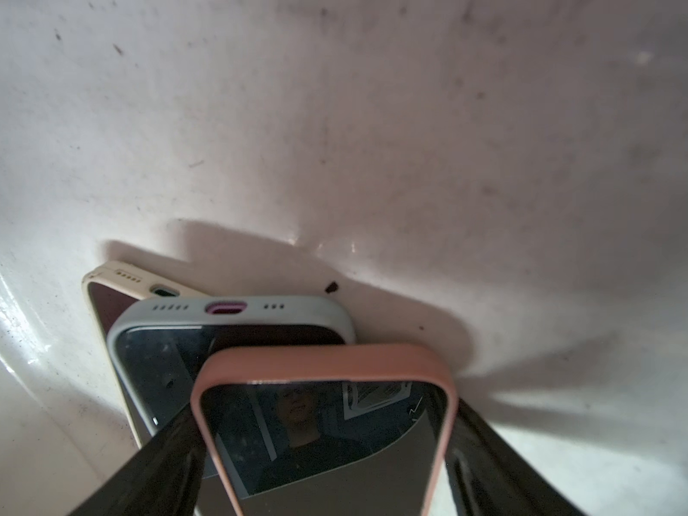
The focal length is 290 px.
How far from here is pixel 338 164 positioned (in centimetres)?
6.8

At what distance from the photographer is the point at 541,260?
69 mm

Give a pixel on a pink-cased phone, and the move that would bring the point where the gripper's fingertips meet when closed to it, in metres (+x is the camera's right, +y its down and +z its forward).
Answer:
(322, 447), offset (0.001, 0.005, -0.006)

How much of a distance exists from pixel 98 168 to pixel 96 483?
8.73 inches

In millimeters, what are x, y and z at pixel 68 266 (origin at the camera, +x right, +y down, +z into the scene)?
(-125, 4, 120)

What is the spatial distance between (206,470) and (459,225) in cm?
10.4

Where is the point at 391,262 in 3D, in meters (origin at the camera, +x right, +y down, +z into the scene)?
(0.012, 0.001, 0.079)

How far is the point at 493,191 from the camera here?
2.50 inches

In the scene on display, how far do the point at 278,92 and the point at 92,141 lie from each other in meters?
0.066

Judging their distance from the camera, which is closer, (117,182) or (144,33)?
(144,33)

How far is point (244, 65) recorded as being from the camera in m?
0.062

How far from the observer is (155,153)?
7.9 cm

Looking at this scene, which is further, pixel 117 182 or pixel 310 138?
pixel 117 182

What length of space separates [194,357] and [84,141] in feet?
0.235

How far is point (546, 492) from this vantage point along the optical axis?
0.067m

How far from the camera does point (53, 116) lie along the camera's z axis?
0.081m

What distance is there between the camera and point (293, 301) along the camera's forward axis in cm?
8.6
